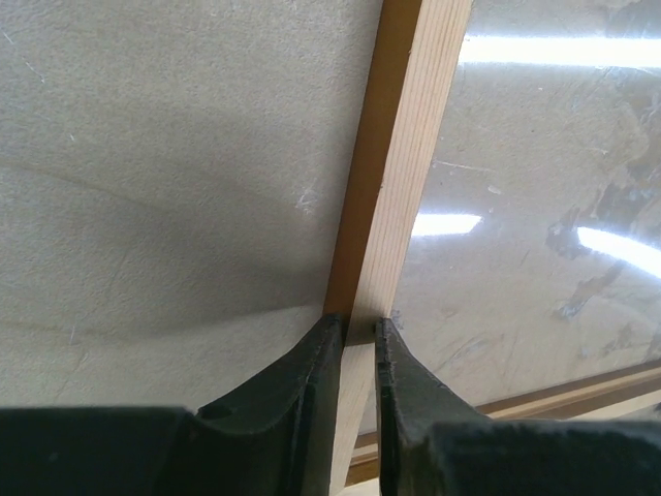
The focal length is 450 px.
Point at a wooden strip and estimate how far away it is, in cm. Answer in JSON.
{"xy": [421, 26], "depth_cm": 11.3}
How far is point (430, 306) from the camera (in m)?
0.186
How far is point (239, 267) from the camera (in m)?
0.138
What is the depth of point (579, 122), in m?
0.174
